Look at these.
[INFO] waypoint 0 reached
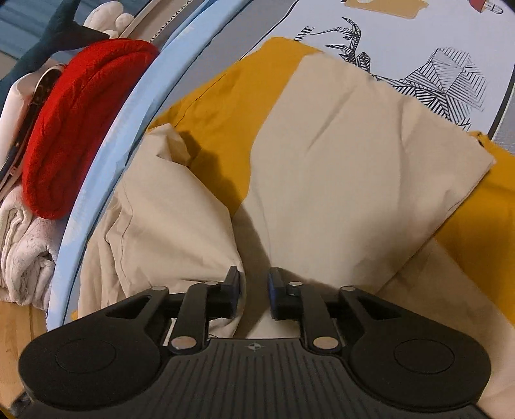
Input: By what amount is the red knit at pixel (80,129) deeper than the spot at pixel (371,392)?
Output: around 17.0 inches
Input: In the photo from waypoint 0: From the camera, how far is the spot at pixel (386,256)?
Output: around 4.5 inches
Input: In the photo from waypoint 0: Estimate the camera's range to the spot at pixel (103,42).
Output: around 18.0 inches
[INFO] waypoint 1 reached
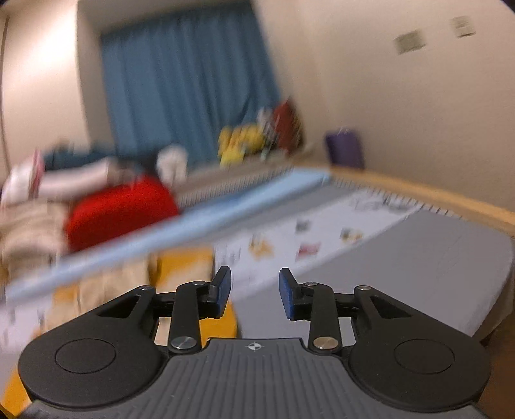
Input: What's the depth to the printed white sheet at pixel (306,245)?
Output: around 26.4 inches
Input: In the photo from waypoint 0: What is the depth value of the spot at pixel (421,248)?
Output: around 4.4 inches
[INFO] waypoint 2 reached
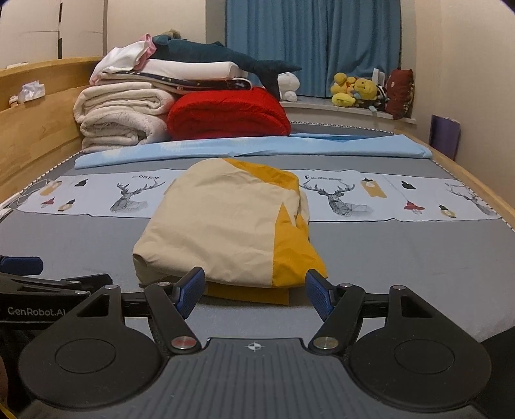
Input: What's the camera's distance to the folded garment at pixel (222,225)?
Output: around 15.7 inches
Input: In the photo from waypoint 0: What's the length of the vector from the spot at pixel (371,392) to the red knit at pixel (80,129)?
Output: around 27.3 inches
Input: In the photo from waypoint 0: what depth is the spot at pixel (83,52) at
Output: around 17.4 inches
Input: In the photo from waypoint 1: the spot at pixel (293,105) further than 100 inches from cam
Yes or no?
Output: no
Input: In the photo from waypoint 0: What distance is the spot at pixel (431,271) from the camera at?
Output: around 4.5 inches
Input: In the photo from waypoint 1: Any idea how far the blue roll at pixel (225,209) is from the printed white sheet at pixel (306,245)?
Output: around 20.8 inches
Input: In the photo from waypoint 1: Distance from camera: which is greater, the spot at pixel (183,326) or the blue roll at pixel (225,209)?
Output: the blue roll at pixel (225,209)
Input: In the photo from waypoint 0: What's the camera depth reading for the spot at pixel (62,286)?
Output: around 21.8 inches
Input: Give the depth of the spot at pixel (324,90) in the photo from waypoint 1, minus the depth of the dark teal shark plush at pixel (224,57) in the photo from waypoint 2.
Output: 19.4 inches
